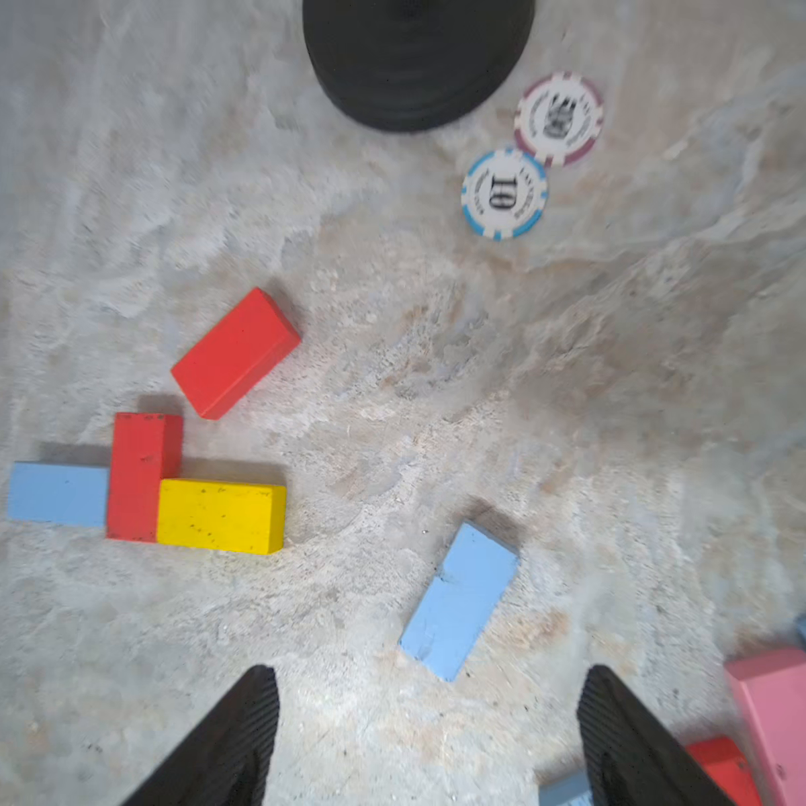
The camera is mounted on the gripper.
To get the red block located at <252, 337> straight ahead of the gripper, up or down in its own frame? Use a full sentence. In gripper coordinates, pointing straight at the red block located at <252, 337> requires the gripper to move up.
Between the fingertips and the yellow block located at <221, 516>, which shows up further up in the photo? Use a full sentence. The yellow block located at <221, 516> is further up in the photo.
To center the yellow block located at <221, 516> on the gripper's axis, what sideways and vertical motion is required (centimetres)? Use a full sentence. In the end effector's frame, pointing the fingers straight at the yellow block located at <221, 516> calls for a shift of 9.9 cm to the left and 4.6 cm down.
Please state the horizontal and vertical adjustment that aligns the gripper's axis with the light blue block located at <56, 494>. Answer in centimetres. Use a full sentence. In the gripper's frame, pointing the fingers straight at the light blue block located at <56, 494> calls for a shift of 19.4 cm to the left and 4.8 cm down.
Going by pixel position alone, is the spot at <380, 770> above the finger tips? No.
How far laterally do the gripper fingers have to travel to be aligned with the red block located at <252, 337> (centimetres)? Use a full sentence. Measured left/right from the fingertips, the red block located at <252, 337> sits 8.5 cm to the left.
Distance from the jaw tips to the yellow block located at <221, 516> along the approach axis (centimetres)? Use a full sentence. The yellow block located at <221, 516> lies ahead of the gripper tips, along the gripper axis, by 11.3 cm.
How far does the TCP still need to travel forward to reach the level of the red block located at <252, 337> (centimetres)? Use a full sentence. The along-axis distance from the fingertips to the red block located at <252, 337> works out to 15.0 cm.
